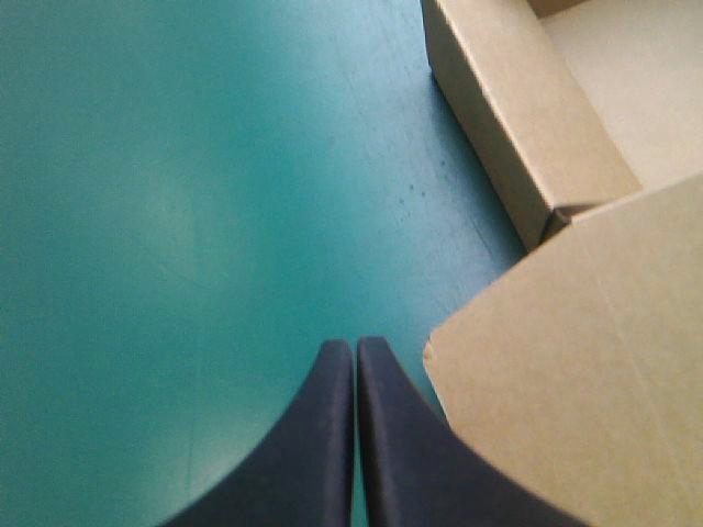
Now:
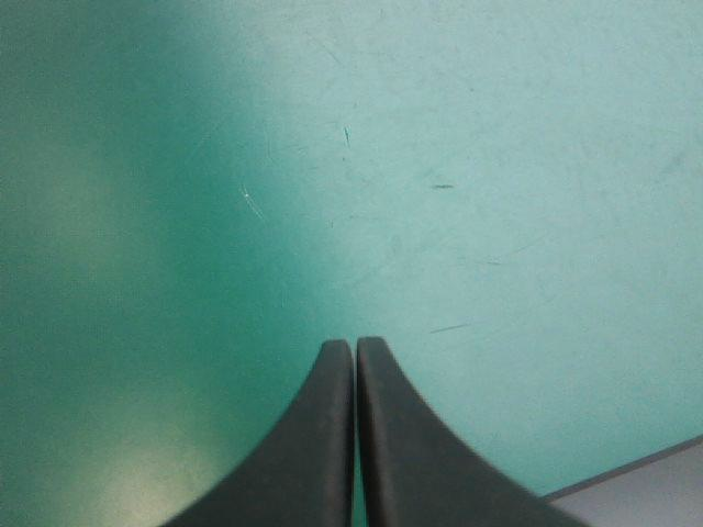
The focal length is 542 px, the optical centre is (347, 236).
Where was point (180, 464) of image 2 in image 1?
out of view
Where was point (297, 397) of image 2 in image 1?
on the gripper
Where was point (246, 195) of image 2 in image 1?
hidden
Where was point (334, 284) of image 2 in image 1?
hidden
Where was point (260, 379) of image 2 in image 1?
out of view
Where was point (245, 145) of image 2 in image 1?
hidden
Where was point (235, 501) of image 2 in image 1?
on the gripper
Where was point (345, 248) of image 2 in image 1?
hidden
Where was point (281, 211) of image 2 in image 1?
hidden
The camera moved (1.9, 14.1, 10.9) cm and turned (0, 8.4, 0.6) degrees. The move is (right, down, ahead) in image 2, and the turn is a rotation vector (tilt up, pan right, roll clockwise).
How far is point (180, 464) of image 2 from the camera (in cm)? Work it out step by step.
Match in image 1: out of view, so can't triangulate
Depth ≈ 23.0 cm
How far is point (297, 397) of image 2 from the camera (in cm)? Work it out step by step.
Match in image 1: it moves with the camera, so can't triangulate
Depth ≈ 9.1 cm
